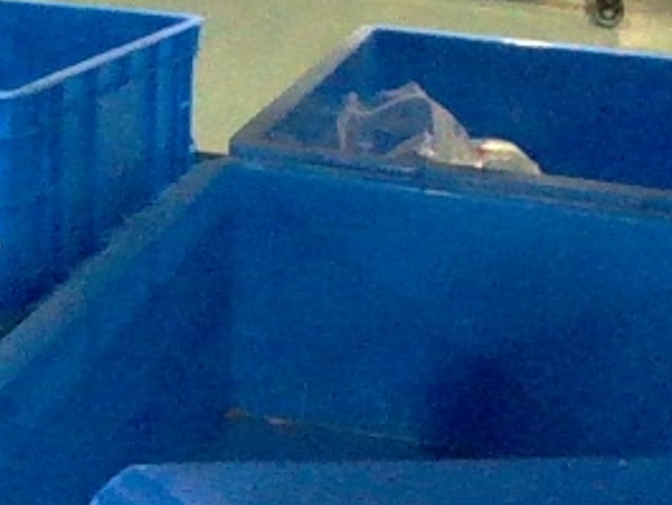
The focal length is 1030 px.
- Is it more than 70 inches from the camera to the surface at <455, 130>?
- No
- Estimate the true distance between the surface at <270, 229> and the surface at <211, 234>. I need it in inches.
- 2 inches
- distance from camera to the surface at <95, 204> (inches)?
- 33 inches
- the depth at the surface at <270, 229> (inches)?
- 23 inches
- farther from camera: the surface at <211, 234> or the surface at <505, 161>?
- The surface at <505, 161>
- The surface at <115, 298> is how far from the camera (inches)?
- 16 inches
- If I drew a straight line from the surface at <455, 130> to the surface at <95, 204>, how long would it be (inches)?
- 11 inches
